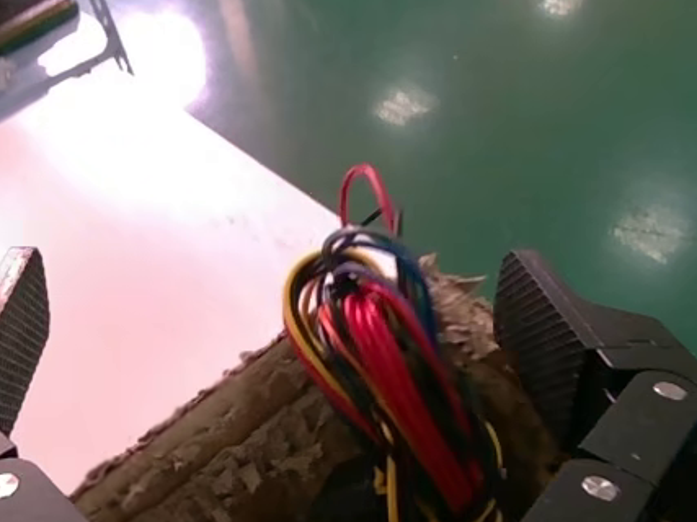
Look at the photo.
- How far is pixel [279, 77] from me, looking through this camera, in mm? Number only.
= 2150
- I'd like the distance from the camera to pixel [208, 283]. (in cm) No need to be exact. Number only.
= 60
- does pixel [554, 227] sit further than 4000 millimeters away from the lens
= No
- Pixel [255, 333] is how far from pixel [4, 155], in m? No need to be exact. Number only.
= 0.42
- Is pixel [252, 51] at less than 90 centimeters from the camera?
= No
